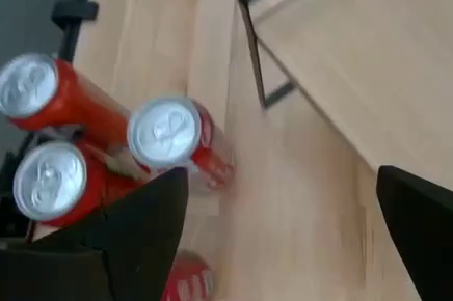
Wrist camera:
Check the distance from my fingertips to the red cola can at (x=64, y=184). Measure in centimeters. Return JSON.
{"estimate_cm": 19.3}
